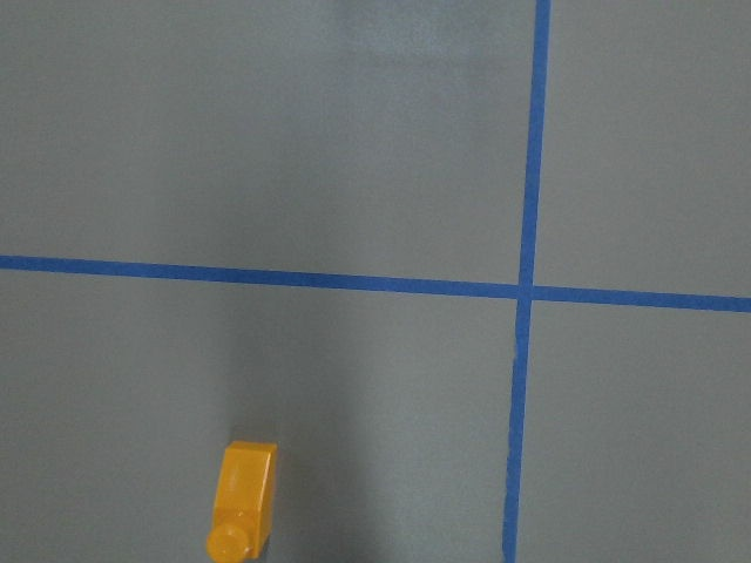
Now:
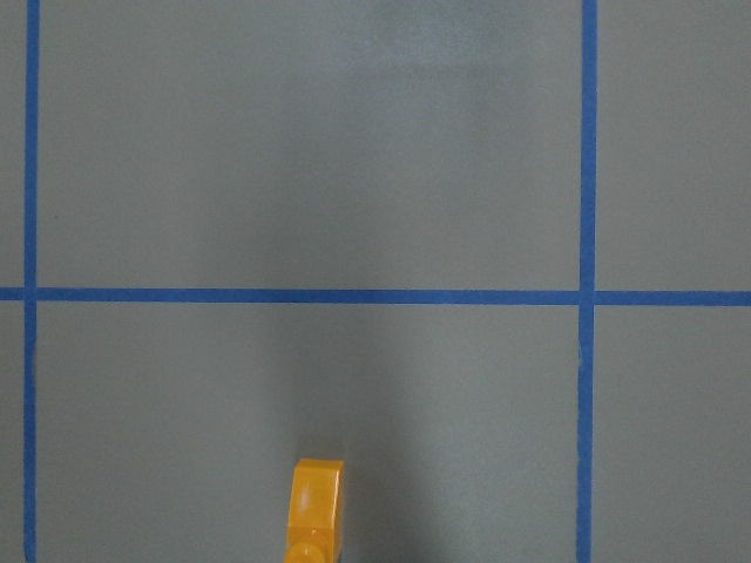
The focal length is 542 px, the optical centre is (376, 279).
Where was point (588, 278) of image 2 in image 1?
[527, 273]
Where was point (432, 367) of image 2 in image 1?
[371, 354]
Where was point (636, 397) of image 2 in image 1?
[567, 391]
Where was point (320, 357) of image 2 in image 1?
[259, 338]
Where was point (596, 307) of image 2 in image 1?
[533, 302]
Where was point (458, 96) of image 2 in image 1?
[411, 86]
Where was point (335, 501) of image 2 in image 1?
[264, 483]
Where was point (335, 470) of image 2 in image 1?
[267, 453]
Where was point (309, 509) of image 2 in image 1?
[237, 491]
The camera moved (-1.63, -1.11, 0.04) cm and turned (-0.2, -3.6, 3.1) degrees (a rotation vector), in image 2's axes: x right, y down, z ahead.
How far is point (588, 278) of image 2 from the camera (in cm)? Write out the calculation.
In image 1: (527, 273)
Lens distortion: small
With the camera's turn undone = (527, 273) rotated by (0.2, 3.6, -3.1) degrees = (564, 262)
Parallax in x = 564 − 588 = -24 px
Pixels from centre = 564 − 376 = 188 px
Depth = (focal length × move right − pixels from centre × move ahead) ÷ parallax = (542 × (-1.63) − 188 × 0.04) ÷ (-24) = (-883.46 − 7.52) ÷ (-24) = -890.98 ÷ (-24) = 37.1 cm
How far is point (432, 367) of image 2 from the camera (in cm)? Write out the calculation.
In image 1: (371, 354)
Lens distortion: small
With the camera's turn undone = (371, 354) rotated by (0.2, 3.6, -3.1) degrees = (409, 351)
Parallax in x = 409 − 432 = -23 px
Pixels from centre = 409 − 376 = 33 px
Depth = (focal length × move right − pixels from centre × move ahead) ÷ parallax = (542 × (-1.63) − 33 × 0.04) ÷ (-23) = (-883.46 − 1.32) ÷ (-23) = -884.78 ÷ (-23) = 38.5 cm
